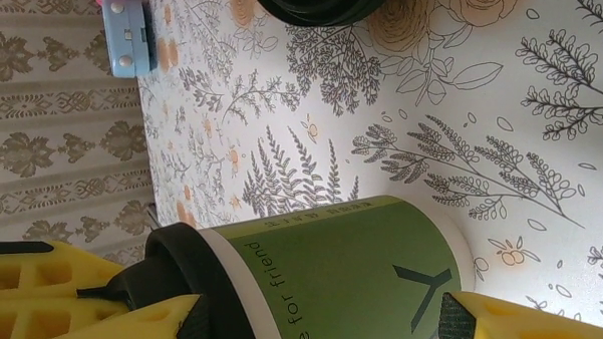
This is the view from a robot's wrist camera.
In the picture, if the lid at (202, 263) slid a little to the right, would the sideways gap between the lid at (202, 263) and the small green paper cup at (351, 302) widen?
no
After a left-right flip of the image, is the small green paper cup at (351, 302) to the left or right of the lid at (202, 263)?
left
